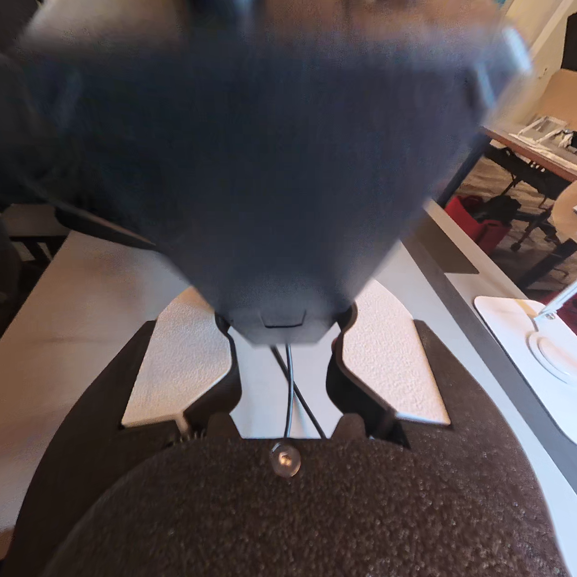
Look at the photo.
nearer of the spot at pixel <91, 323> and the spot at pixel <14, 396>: the spot at pixel <14, 396>
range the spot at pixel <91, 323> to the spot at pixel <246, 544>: 31 cm
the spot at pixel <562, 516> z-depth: 24 cm
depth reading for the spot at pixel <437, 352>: 8 cm
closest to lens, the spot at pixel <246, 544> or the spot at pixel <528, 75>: the spot at pixel <246, 544>
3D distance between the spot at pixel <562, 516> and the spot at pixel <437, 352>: 33 cm
